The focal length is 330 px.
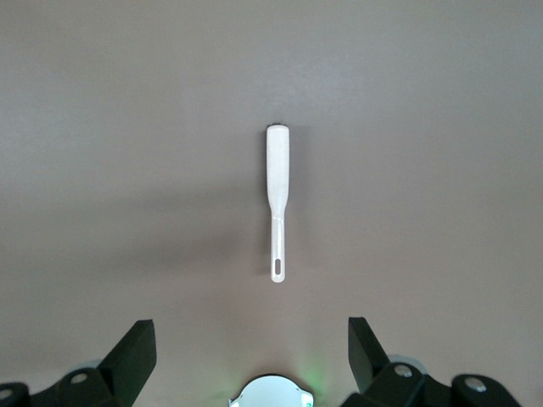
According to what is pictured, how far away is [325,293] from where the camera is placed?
0.685m

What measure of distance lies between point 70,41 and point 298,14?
39.4cm

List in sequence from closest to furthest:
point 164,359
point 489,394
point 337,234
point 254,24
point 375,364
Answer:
point 489,394 → point 375,364 → point 254,24 → point 337,234 → point 164,359

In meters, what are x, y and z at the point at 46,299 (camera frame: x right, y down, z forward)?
(-0.468, 0.196, 0.670)

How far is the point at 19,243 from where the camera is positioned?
0.642m

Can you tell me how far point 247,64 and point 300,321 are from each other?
522 mm

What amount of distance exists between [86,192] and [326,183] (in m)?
0.459

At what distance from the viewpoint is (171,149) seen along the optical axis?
0.608 meters

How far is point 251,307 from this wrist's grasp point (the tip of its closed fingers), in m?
0.547

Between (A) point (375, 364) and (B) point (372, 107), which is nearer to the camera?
(A) point (375, 364)

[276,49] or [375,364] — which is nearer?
[375,364]

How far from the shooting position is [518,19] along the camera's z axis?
1.883 feet

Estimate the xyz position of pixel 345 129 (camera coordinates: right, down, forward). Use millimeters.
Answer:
(134, -140, 609)

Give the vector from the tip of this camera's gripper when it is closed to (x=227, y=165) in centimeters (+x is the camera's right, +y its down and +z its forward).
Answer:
(-7.5, -13.3, 45.5)

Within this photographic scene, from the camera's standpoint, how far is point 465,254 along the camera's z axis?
0.675m

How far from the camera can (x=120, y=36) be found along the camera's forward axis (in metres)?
0.560

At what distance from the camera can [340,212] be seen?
646 mm

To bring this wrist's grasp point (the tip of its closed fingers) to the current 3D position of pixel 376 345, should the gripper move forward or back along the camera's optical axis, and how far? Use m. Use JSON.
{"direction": "back", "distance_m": 0.040}

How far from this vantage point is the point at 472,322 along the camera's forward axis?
2.336 feet

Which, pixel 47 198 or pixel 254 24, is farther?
pixel 47 198

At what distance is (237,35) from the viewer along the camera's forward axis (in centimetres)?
56.5

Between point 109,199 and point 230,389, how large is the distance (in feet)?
1.603

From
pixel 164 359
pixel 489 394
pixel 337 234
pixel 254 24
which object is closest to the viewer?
pixel 489 394

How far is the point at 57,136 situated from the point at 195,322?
0.450m

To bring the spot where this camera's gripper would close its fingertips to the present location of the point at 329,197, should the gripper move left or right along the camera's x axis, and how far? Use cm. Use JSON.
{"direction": "right", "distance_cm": 11.9}

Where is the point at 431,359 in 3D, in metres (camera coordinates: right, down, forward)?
(0.355, 0.349, 0.731)

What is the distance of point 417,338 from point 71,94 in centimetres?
84.7
